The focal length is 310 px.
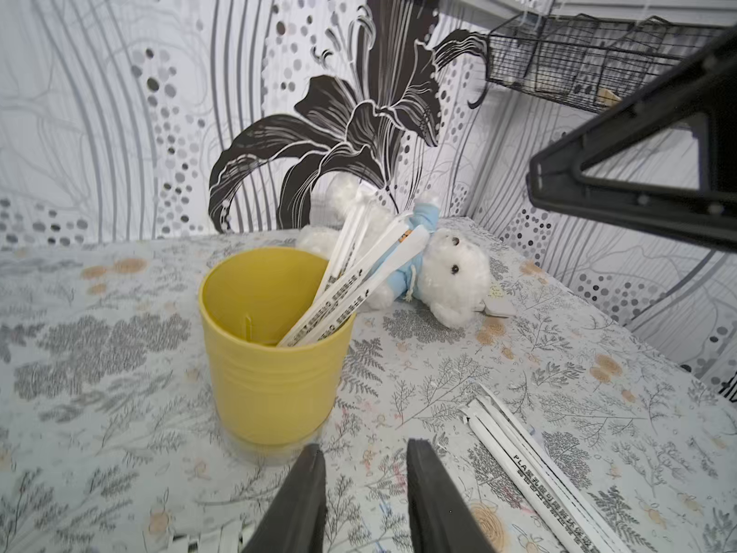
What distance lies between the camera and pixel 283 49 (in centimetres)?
49.4

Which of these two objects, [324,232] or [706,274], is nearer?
[324,232]

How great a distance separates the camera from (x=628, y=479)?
35.1cm

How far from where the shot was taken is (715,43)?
0.08 m

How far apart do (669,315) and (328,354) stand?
0.70 metres

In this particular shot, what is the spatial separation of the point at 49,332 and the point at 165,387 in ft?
0.51

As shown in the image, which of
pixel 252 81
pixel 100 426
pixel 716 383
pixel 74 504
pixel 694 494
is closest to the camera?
pixel 74 504

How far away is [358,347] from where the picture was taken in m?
0.42

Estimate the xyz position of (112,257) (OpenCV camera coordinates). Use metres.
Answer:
(-0.377, -0.026, 0.452)

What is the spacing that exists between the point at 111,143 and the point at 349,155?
39.5 cm

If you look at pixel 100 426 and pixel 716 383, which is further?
pixel 716 383

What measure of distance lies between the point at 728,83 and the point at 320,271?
0.815ft

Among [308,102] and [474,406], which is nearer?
[474,406]

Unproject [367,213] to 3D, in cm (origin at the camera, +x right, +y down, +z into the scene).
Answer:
(-0.1, -4.9, 26.2)

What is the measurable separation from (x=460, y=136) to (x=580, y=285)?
426mm

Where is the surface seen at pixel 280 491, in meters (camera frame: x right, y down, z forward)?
(-0.020, 0.047, 0.071)

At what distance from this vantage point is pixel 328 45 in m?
0.52

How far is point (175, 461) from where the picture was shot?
0.885 feet

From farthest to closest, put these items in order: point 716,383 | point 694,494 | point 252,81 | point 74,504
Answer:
point 716,383, point 252,81, point 694,494, point 74,504

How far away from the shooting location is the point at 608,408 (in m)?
0.43

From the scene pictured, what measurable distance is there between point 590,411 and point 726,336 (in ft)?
1.08

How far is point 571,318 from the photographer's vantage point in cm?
58.3

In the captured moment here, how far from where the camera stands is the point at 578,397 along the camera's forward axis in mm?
431
